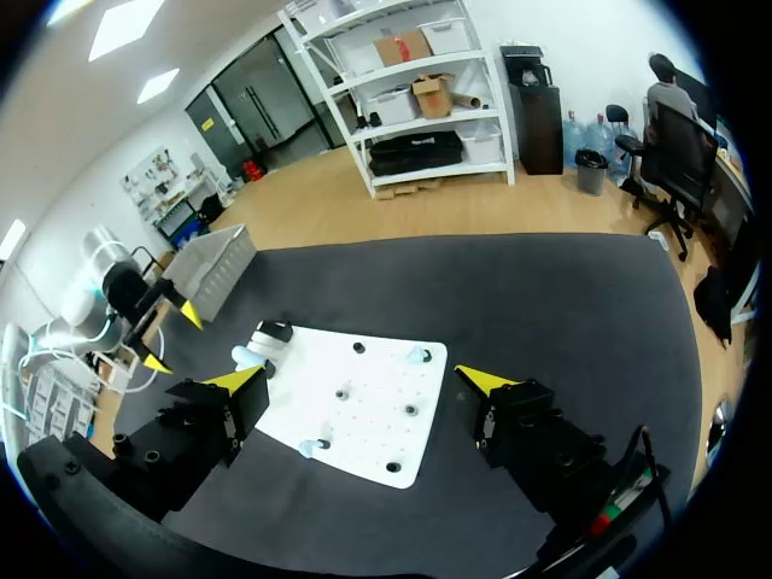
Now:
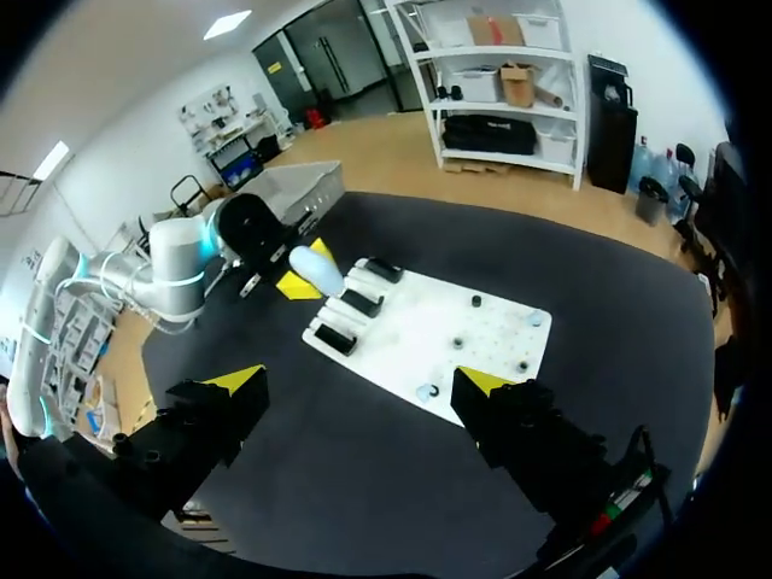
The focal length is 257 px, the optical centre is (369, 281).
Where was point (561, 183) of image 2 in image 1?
[496, 182]
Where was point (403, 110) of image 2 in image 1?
[334, 146]
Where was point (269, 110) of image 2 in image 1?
[208, 169]
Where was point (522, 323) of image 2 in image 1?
[412, 361]
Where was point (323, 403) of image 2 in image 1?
[242, 461]
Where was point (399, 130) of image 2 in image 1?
[330, 168]
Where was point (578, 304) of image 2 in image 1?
[482, 324]
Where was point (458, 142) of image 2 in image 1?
[387, 168]
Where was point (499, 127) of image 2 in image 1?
[424, 143]
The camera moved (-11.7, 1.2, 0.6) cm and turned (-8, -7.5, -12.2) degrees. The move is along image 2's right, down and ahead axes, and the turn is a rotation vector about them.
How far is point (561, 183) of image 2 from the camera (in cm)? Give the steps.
Same point in image 1: (496, 182)
Lens distortion: too large to triangulate
Depth by eye ≈ 139.5 cm
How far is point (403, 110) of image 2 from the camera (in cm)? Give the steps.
Same point in image 1: (334, 146)
Lens distortion: too large to triangulate
Depth by eye ≈ 321.9 cm
